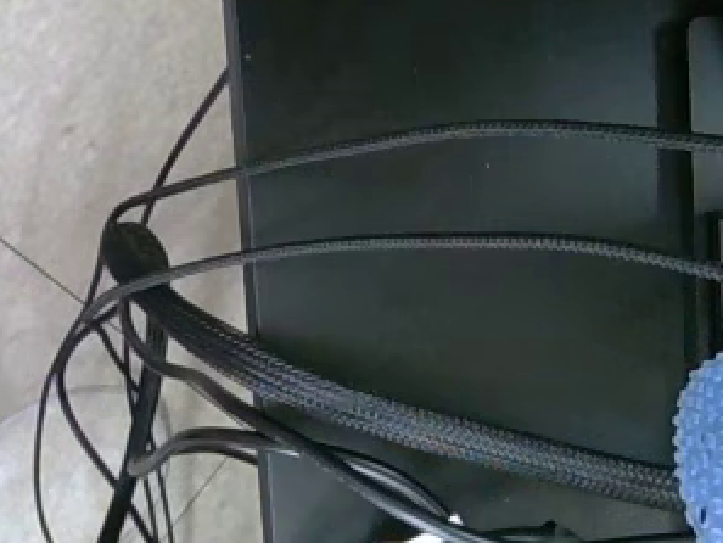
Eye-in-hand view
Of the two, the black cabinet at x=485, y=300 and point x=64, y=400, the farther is point x=64, y=400.
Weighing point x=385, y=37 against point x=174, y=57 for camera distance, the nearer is point x=385, y=37.
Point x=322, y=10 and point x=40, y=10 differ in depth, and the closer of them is point x=322, y=10.
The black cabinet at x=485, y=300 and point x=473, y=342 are 0.016 m apart.
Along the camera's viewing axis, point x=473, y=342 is 0.361 m out.
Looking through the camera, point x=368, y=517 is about 0.351 m away.
